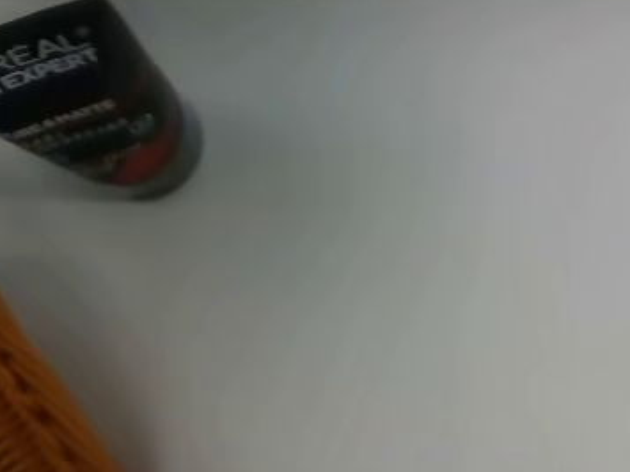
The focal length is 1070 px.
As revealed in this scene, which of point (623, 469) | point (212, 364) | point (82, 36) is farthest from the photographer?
point (212, 364)

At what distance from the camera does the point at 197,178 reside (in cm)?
42.8

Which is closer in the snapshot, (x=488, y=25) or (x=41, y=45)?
(x=41, y=45)

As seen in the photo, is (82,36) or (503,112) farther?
(503,112)

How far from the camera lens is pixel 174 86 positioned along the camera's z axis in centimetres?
43.6

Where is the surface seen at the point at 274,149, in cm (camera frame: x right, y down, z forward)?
(-1.6, -3.4, 42.2)

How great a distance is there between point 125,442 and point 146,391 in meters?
0.021

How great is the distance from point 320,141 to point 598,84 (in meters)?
0.105

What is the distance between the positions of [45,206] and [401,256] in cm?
15.2

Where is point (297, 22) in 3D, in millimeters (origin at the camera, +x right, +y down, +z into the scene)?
(-7, -86, 429)

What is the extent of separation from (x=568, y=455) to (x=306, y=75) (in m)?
0.173

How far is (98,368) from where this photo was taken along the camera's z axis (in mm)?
420

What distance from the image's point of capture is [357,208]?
1.344ft

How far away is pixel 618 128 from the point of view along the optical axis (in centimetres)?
39.4

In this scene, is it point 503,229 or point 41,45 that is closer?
point 41,45

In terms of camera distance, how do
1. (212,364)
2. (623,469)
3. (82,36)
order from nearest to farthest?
(82,36) < (623,469) < (212,364)

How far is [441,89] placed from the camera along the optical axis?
0.411 meters

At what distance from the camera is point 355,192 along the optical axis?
411 millimetres

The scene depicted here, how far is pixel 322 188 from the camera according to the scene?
414mm

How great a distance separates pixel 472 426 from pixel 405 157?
103 mm

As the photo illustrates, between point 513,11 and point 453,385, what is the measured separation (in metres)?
0.144

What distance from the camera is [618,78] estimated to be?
0.398m

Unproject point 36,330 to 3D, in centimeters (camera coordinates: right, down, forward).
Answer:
(-11.3, 3.9, 43.0)
